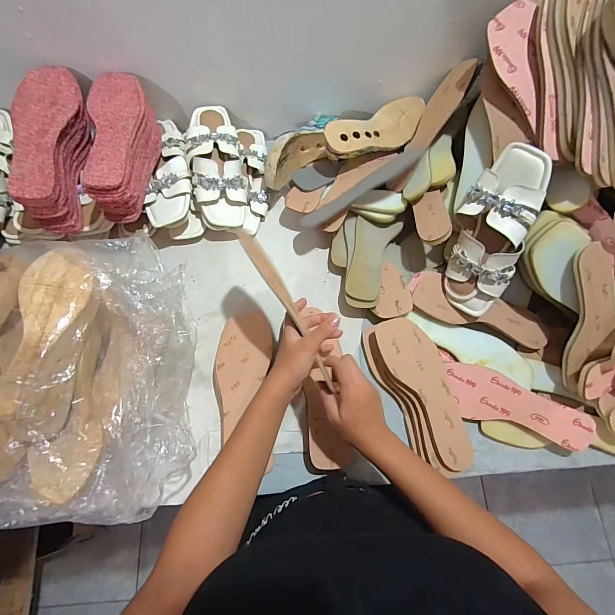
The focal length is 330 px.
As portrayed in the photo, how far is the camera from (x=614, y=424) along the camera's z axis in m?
0.507

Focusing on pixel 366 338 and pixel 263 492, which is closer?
pixel 263 492

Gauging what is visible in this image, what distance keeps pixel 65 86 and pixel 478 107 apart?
67.6cm

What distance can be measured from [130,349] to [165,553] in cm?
25.0

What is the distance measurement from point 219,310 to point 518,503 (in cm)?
129.6

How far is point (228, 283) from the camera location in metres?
0.613

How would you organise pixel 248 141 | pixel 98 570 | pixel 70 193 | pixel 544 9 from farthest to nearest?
pixel 98 570 → pixel 248 141 → pixel 70 193 → pixel 544 9

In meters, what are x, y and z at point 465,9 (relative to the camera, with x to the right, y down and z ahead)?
(0.247, -0.465, 0.515)

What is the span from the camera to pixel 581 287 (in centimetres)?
47.7

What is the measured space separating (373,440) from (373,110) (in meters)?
0.613

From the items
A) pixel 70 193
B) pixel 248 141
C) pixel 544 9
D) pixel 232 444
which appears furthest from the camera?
pixel 248 141

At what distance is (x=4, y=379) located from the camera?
1.070ft

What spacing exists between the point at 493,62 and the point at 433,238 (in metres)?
0.260

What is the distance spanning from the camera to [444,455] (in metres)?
0.482

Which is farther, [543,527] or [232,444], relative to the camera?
[543,527]

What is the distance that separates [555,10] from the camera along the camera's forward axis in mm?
436

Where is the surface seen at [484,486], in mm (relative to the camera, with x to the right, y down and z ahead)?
(644, 648, 1200)

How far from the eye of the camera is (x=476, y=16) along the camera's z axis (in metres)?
0.527

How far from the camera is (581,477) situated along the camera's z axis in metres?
1.218

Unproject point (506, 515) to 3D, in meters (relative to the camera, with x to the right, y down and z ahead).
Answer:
(0.715, 0.749, 1.188)

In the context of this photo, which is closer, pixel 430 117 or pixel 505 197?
pixel 505 197

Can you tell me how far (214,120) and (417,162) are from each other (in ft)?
1.281

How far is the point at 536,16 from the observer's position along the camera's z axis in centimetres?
46.3
